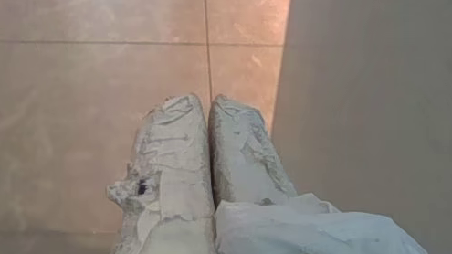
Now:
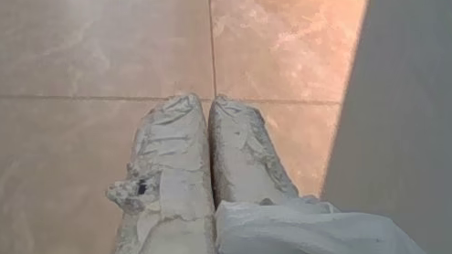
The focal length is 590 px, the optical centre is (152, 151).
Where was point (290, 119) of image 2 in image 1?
[273, 58]
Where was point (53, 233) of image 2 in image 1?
[69, 141]
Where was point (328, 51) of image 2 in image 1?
hidden
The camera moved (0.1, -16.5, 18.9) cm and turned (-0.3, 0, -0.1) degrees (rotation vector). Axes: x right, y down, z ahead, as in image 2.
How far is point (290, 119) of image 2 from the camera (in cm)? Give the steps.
Same point in image 1: (273, 58)
Lens distortion: small
Corrected for the turn = (273, 58) rotated by (0.3, 0, 0.1) degrees = (273, 55)
Parallax in y = 55 - 119 = -64 px
Pixels from centre = 55 - 151 = -96 px
Depth = (focal length * move down - pixels from centre * move ahead) / parallax = (590 * (-16.5) - (-96) * 18.9) / (-64) = (-9735 - (-1814.4)) / (-64) = -7920.6 / (-64) = 123.8 cm
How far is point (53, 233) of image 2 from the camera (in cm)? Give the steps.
Same point in image 1: (69, 141)
Lens distortion: small
Corrected for the turn = (69, 141) rotated by (0.3, 0, 0.1) degrees = (69, 138)
Parallax in y = 138 - 233 = -95 px
Pixels from centre = 138 - 151 = -13 px
Depth = (focal length * move down - pixels from centre * move ahead) / parallax = (590 * (-16.5) - (-13) * 18.9) / (-95) = (-9735 - (-245.7)) / (-95) = -9489.3 / (-95) = 99.9 cm
